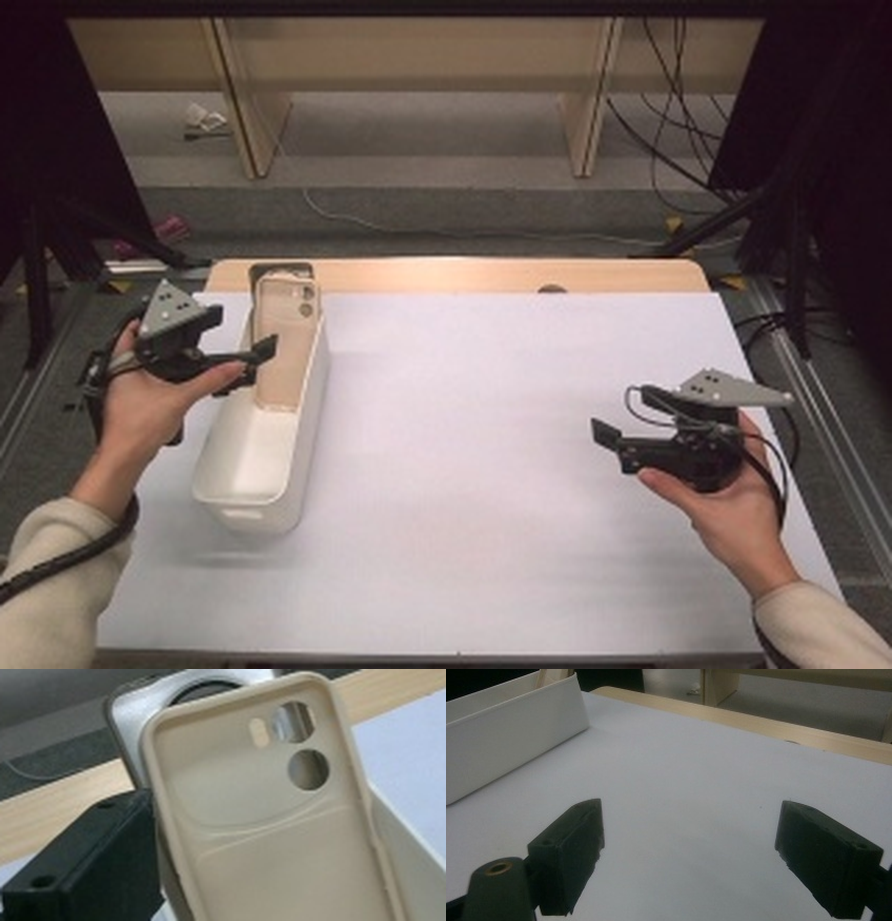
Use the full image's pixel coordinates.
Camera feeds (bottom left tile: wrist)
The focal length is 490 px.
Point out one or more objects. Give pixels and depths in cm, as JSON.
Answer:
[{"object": "beige phone case", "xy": [296, 870], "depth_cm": 20.3}]

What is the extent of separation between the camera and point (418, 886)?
185 mm

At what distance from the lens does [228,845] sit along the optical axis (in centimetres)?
20.1

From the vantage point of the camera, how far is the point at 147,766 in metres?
0.193

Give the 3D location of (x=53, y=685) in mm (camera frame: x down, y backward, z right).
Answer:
(-426, -2006, -648)

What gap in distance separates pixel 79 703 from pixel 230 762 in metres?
1.786

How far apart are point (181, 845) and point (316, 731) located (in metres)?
0.073

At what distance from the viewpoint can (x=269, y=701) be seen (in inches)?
7.83

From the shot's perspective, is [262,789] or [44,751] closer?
[262,789]

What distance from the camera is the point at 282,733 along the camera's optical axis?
0.202 meters

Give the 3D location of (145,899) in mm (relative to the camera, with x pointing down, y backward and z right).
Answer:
(19, -95, -14)

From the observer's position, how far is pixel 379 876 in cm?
20.4

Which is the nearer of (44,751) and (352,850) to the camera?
(352,850)

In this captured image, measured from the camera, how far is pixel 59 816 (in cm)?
40.2

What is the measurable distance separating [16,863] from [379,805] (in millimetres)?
251

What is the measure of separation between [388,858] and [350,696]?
0.945 feet

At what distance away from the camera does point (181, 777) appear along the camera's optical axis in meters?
0.199

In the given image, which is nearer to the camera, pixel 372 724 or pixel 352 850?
pixel 352 850
